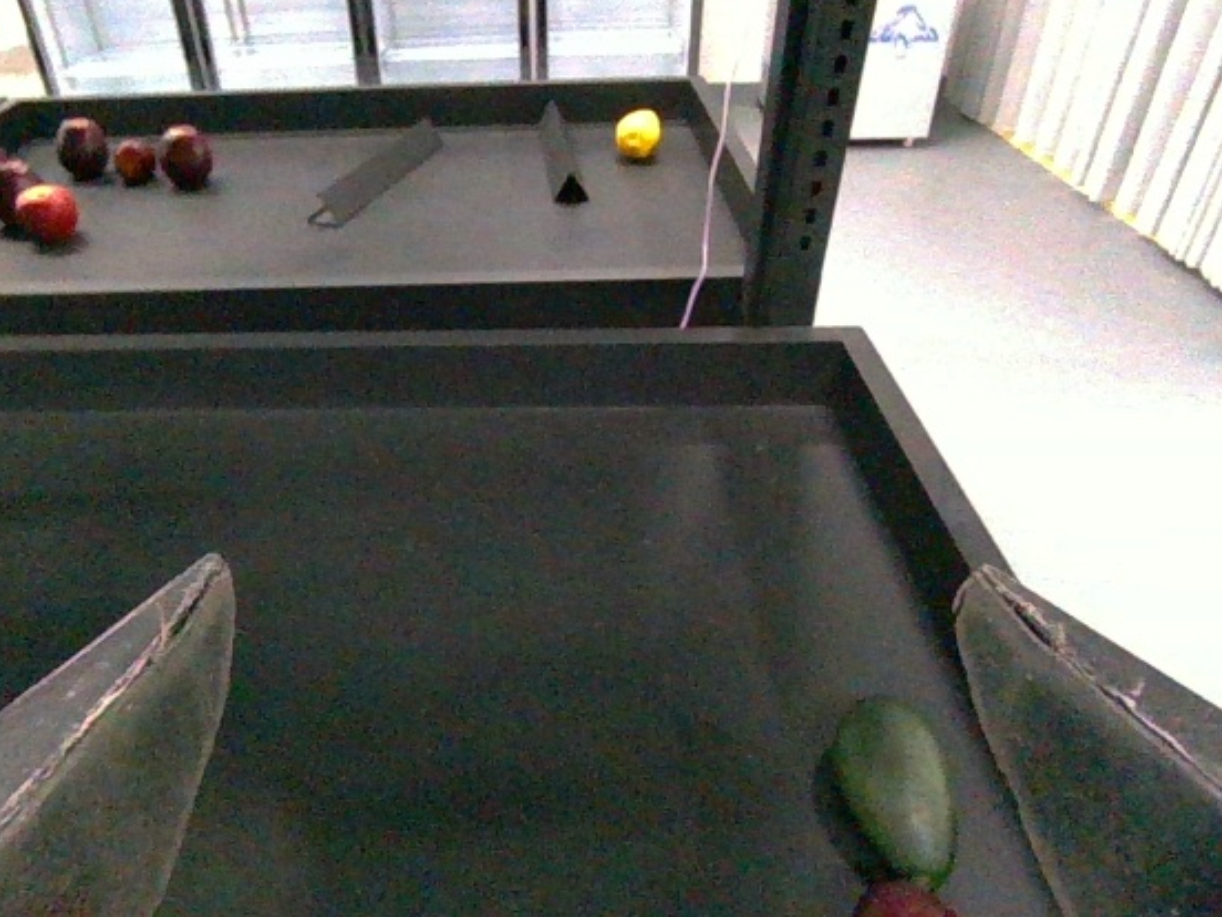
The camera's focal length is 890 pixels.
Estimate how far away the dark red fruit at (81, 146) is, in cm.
134.9
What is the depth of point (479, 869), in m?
0.465
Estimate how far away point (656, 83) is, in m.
1.459
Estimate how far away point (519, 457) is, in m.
0.764
